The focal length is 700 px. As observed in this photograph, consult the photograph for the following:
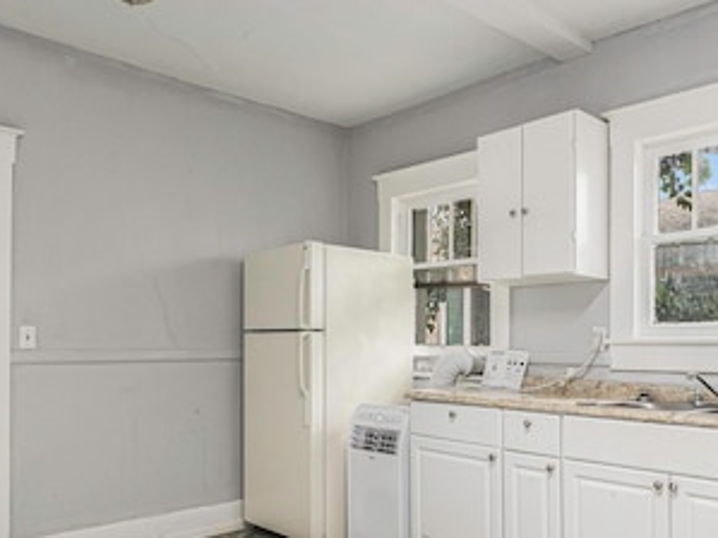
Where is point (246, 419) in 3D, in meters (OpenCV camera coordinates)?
(-0.65, 0.90, 4.17)

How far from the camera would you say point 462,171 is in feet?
13.3

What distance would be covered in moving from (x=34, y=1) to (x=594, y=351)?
293 centimetres

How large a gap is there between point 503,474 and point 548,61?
6.97 ft

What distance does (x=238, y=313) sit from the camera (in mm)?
4363

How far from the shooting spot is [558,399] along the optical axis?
114 inches

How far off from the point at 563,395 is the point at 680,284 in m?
0.75

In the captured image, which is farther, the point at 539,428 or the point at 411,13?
the point at 411,13

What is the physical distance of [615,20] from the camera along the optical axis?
127 inches

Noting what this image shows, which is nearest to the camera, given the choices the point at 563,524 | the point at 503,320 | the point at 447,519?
the point at 563,524

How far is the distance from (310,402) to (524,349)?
1157 millimetres

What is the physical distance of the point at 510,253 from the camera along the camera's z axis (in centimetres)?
336

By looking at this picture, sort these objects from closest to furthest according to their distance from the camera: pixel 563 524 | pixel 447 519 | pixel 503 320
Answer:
1. pixel 563 524
2. pixel 447 519
3. pixel 503 320

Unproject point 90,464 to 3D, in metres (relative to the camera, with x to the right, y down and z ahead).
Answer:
(-1.35, 1.02, 3.70)

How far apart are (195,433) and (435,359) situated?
1.44 metres

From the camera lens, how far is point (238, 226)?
14.5 feet

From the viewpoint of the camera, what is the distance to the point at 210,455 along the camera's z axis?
4.12 meters

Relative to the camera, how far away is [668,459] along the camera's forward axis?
228cm

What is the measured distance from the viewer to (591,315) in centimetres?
328

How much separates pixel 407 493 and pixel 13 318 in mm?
2044

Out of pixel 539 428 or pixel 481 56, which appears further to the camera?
pixel 481 56

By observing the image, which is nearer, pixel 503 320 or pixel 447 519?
pixel 447 519

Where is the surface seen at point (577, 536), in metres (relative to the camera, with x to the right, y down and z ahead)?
(0.84, 1.04, 2.53)
